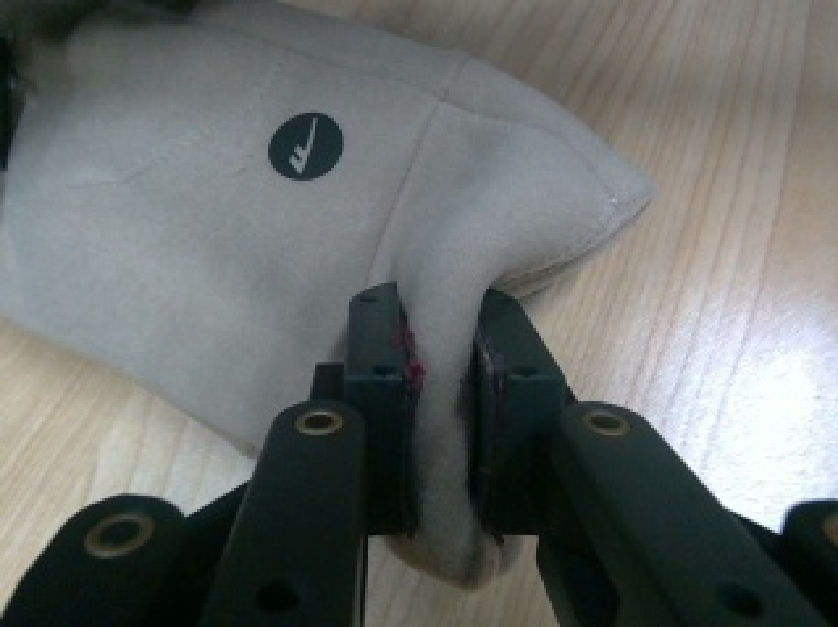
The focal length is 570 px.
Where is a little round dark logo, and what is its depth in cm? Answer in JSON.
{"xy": [308, 142], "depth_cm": 14.3}
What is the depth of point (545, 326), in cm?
12.0
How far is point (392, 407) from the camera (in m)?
0.08
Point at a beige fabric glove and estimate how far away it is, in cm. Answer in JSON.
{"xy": [271, 161], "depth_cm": 14.3}
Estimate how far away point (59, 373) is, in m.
0.14
